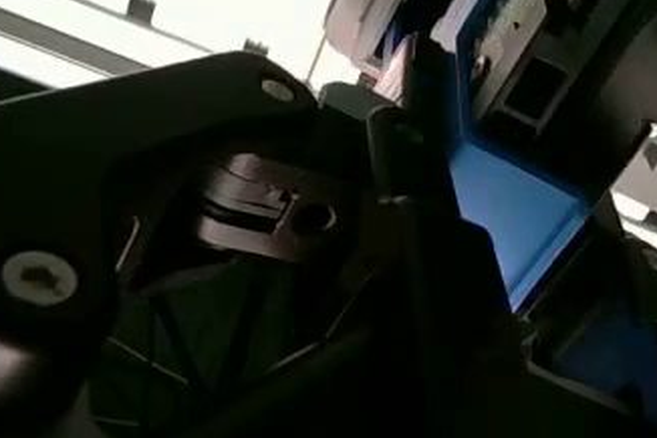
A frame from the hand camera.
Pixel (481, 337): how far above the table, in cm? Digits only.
19.4
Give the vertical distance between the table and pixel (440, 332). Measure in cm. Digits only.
19.6
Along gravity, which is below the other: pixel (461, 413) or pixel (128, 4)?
pixel (128, 4)
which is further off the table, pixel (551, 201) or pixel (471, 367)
pixel (471, 367)
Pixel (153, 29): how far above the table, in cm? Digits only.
0.0
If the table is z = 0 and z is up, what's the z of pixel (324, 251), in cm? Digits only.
16.4
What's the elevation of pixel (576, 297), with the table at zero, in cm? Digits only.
15.8
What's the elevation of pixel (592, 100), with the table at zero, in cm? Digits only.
15.1
